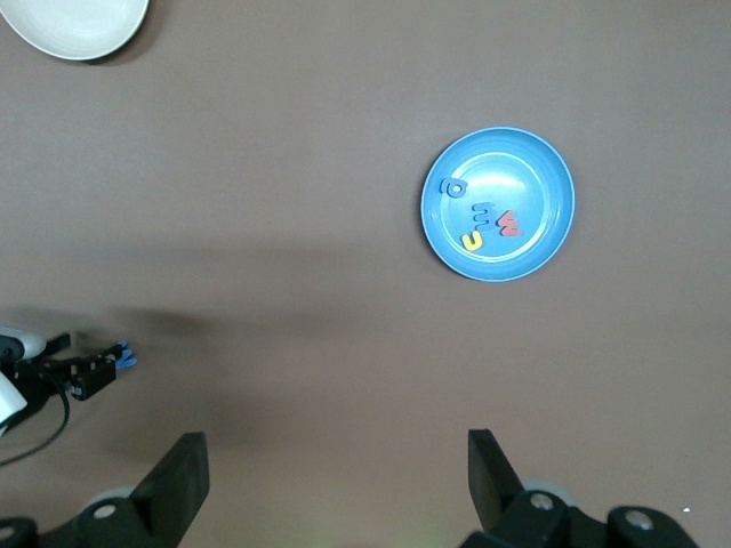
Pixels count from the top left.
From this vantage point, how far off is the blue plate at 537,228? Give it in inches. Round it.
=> Approximately 23in.
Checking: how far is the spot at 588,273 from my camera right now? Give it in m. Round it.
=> Approximately 0.60m.
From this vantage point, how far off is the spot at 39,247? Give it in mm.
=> Approximately 613mm.
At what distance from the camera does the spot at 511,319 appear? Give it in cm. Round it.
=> Approximately 61cm.
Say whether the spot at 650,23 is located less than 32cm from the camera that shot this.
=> Nope.
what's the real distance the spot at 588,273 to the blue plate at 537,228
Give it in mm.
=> Approximately 99mm.
